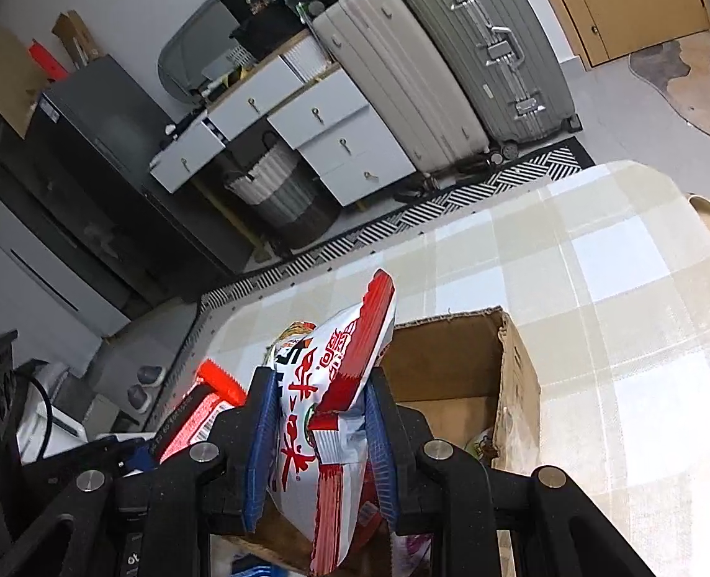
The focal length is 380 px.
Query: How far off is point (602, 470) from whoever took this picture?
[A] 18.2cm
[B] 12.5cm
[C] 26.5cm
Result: [A]
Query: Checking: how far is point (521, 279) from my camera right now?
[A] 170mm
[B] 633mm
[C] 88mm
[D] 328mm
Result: [D]
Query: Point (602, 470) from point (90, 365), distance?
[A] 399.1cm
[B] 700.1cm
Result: [A]
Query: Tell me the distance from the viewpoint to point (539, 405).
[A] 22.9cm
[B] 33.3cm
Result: [A]
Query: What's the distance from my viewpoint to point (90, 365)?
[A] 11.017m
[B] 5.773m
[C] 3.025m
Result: [C]
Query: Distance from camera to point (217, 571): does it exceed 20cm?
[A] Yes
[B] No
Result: [A]
